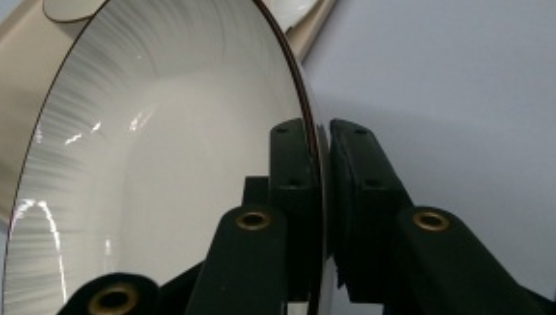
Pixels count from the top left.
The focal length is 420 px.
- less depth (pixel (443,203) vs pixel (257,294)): pixel (257,294)
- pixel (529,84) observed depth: 209 mm
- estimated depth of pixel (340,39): 271 mm
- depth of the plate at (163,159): 189 mm
